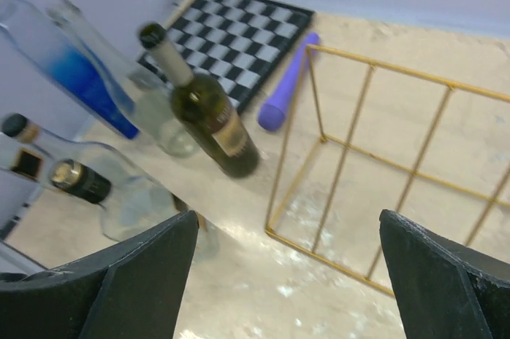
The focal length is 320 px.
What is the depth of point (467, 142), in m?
0.507
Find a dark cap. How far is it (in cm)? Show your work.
Position in the image: (153, 33)
Endpoints: (141, 45), (161, 25)
Size in pixels = √((161 - 141)² + (45 - 25)²) = 28 px
Physical size ≈ 2.7 cm
Distance = focal length × physical size / size in pixels = 320 × 2.7 / 28 = 30.9 cm
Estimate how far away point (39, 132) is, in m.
0.374
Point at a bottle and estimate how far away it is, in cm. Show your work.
Position in the image: (202, 108)
Endpoints: (175, 114), (220, 85)
Size in pixels = √((220 - 175)² + (114 - 85)²) = 54 px
Physical size ≈ 6.8 cm
Distance = focal length × physical size / size in pixels = 320 × 6.8 / 54 = 40.3 cm
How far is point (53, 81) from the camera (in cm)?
49.9
